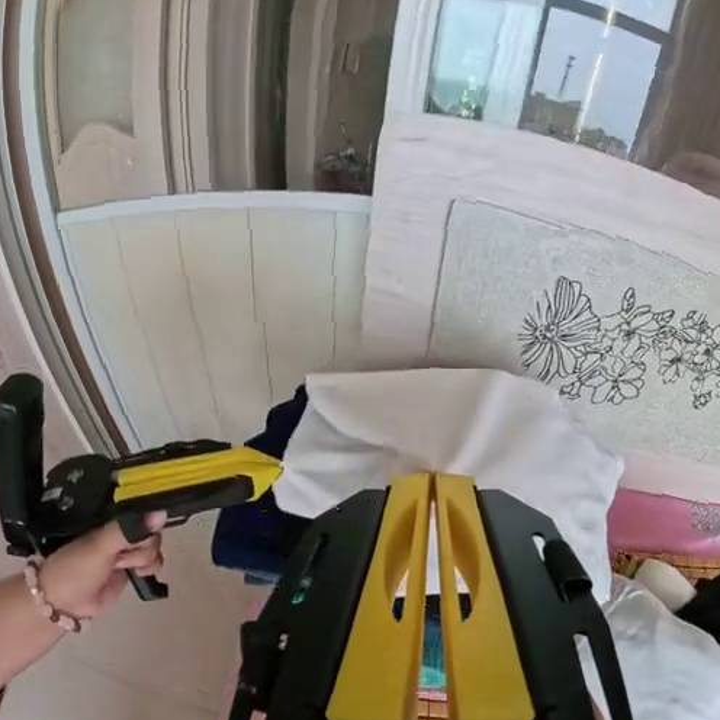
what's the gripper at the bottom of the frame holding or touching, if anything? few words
looks like white fabric
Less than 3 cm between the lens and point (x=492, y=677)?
no
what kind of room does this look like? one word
Bedroom
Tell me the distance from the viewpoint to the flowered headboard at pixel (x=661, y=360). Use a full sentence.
The flowered headboard at pixel (x=661, y=360) lies at roughly 49.9 cm from the camera.
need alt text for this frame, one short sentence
Two yellow and black grippers, one held by a hand with a beaded bracelet, work with a white cloth in front of a panel with a floral line drawing.
